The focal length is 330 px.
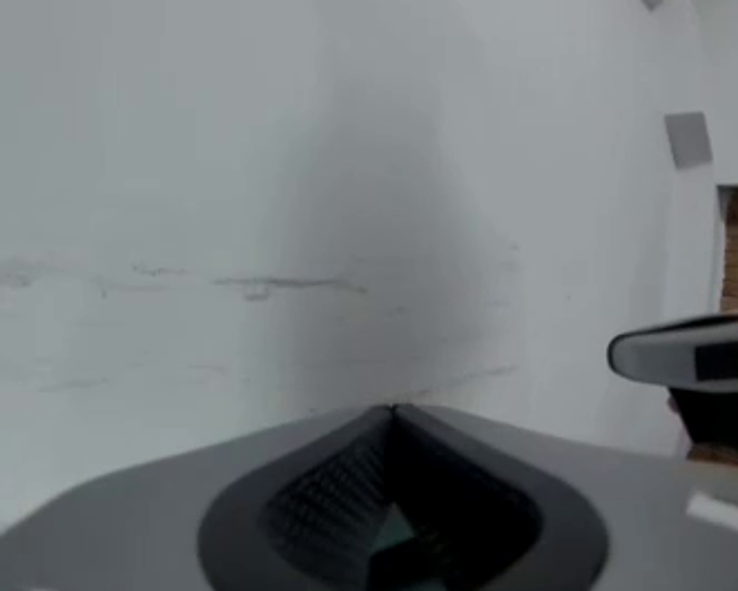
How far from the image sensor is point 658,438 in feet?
3.58

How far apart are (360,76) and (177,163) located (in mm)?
209

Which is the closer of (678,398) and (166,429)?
(678,398)

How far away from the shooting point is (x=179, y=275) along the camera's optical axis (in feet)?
0.89

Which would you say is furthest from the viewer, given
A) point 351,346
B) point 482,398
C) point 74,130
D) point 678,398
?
point 482,398

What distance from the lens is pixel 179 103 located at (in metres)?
0.24

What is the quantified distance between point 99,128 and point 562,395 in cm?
82.6

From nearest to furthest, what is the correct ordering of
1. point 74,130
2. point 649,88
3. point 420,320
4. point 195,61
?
point 74,130 → point 195,61 → point 420,320 → point 649,88

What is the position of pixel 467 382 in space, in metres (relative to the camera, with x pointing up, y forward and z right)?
(-0.129, 0.479, 0.141)

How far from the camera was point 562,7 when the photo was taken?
1.573 ft

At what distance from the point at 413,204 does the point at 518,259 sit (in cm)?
22.0

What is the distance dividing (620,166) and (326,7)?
752 mm

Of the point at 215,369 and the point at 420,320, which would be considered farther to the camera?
the point at 420,320

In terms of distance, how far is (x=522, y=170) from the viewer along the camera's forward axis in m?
0.47

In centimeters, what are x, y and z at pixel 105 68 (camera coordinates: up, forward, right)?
(18.1, 20.0, -22.3)

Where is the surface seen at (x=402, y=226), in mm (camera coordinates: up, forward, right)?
(79, 378, 38)

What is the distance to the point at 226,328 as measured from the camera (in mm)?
302

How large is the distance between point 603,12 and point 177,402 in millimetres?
1157

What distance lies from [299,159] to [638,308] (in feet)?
3.23

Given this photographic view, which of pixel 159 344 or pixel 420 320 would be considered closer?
pixel 159 344

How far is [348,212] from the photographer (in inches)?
13.42

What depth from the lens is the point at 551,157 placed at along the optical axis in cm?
50.6

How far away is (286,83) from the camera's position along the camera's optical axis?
28.0 cm
